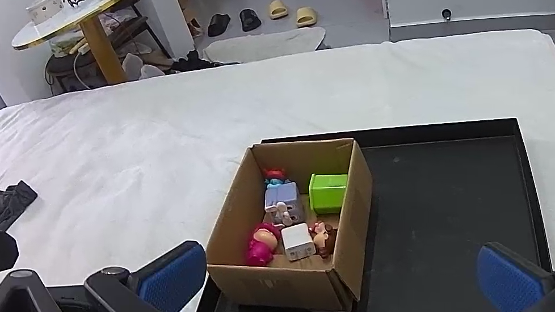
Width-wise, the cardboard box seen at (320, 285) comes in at 7.3 inches.
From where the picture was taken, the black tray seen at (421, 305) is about 18.3 inches away.
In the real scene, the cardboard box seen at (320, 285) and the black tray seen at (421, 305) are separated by 5.1 inches, point to point.
